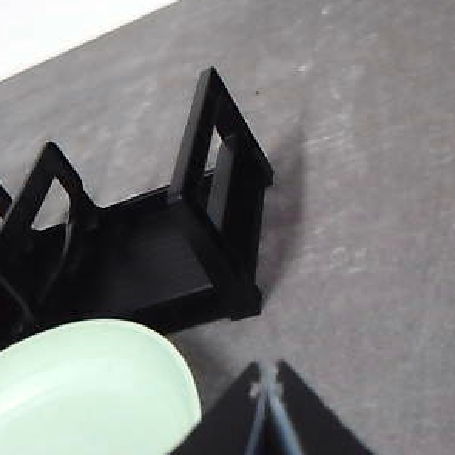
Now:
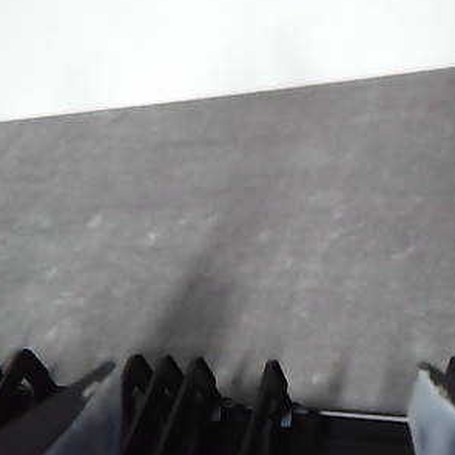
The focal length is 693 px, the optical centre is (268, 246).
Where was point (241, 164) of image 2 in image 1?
[67, 91]
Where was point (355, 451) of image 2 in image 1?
[159, 226]
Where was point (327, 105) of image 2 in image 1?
[143, 28]
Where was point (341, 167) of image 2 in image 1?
[154, 60]
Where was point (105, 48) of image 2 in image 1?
out of view
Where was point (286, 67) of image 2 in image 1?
[102, 11]
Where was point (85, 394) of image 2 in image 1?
on the gripper
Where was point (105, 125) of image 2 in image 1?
out of view
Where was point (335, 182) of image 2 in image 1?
[148, 71]
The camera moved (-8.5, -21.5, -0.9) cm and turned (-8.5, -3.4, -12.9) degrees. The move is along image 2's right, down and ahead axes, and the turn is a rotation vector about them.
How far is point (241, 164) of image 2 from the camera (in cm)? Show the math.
Same point in image 1: (67, 91)
Lens distortion: small
Without the rotation = (67, 91) rotated by (8.5, 3.4, 12.9) degrees = (154, -56)
Shift in y = -56 - 164 = -220 px
Pixels from centre = -56 - 246 = -302 px
Depth = (focal length * move down - pixels from centre * move ahead) / shift = (693 * (-21.5) - (-302) * (-0.9)) / (-220) = (-14899.5 - 271.8) / (-220) = -15171.3 / (-220) = 69.0 cm
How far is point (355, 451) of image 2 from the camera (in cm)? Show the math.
Same point in image 1: (159, 226)
Lens distortion: small
Without the rotation = (159, 226) rotated by (8.5, 3.4, 12.9) degrees = (218, 104)
Shift in y = 104 - 451 = -347 px
Pixels from centre = 104 - 246 = -142 px
Depth = (focal length * move down - pixels from centre * move ahead) / shift = (693 * (-21.5) - (-142) * (-0.9)) / (-347) = (-14899.5 - 127.8) / (-347) = -15027.3 / (-347) = 43.3 cm
